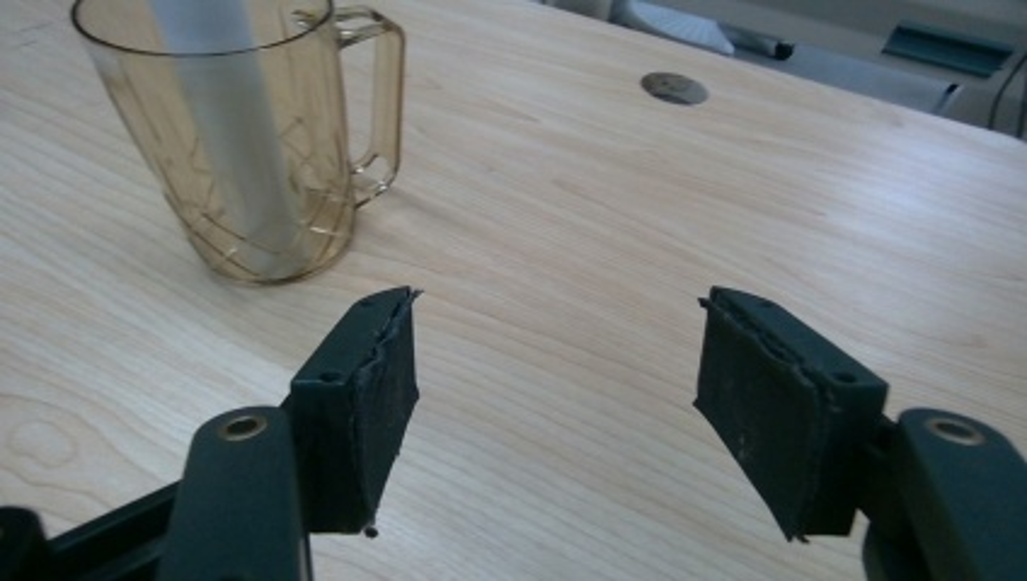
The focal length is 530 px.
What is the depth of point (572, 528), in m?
0.166
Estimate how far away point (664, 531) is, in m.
0.168
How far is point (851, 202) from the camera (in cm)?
30.2
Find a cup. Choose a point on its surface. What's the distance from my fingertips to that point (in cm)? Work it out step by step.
Where the fingertips would meet: at (554, 320), depth ≈ 11.2 cm
Cup: at (233, 146), depth ≈ 17.2 cm
Forward = object depth − fingertip depth = 17.2 − 11.2 = 6.0 cm
Right of the fingertips ≈ -10.0 cm
Down from the fingertips ≈ -5.4 cm
Straight-line distance = √(forward² + right² + down²) = √(6.0² + (-10.0)² + (-5.4)²) = 12.9 cm
